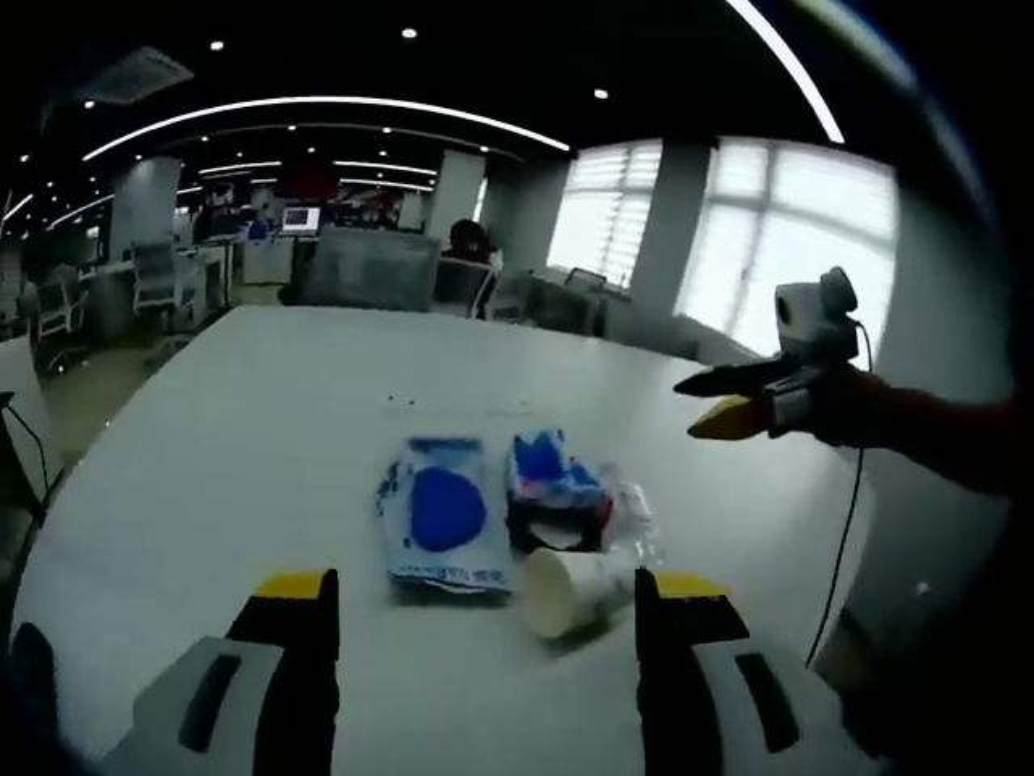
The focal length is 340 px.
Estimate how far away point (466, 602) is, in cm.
25.1
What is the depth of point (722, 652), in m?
0.05
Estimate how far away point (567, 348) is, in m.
1.02
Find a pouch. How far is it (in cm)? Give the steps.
Location: (440, 514)
Edges: (378, 514), (503, 514)
Apparent size = 503 - 378 = 125 px
Real size ~ 12.3 cm
Depth = focal length * real size / apparent size = 340 * 12.3 / 125 = 33.5 cm
